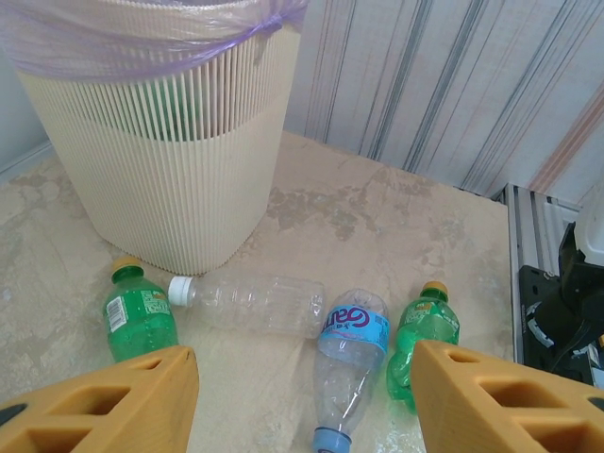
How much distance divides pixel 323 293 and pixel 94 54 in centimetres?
28.3

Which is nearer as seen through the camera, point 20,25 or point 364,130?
point 20,25

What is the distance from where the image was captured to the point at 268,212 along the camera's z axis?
543 mm

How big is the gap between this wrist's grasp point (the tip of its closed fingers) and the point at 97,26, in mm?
244

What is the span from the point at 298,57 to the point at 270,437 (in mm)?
613

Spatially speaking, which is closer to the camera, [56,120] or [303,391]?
[56,120]

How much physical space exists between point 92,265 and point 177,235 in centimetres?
13.3

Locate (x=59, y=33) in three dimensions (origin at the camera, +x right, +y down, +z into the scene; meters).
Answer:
(-0.160, -0.128, 0.244)

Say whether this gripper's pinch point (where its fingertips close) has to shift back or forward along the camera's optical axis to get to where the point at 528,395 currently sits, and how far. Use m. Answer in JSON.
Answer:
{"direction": "back", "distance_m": 0.025}

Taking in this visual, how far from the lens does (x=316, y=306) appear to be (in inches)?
14.75

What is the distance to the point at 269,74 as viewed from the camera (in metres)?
0.331

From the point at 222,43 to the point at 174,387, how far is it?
23.9 cm

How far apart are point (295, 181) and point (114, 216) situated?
28.7 cm

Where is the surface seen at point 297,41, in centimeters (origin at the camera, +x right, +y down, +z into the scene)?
(0.0, -19.0, 38.0)

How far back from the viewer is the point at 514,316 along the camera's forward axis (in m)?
0.467

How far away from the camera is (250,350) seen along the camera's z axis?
0.390 m

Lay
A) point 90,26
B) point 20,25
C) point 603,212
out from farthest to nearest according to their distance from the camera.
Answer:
point 603,212 → point 20,25 → point 90,26

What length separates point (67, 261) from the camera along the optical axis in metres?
0.436

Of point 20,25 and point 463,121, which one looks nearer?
point 20,25

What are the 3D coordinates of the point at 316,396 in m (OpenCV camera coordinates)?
(0.017, 0.161, 0.343)

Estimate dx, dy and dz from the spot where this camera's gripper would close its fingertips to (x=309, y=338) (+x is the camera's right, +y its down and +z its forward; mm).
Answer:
(11, 86, 294)

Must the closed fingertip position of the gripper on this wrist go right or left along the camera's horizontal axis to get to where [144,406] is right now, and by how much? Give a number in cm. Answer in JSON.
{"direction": "left", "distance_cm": 2.8}

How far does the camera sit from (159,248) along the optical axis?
16.16 inches

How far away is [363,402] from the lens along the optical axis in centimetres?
33.5

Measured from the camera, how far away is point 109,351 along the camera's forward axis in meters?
0.368

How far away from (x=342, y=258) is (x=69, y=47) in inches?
14.55

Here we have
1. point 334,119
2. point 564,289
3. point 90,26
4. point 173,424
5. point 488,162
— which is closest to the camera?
point 173,424
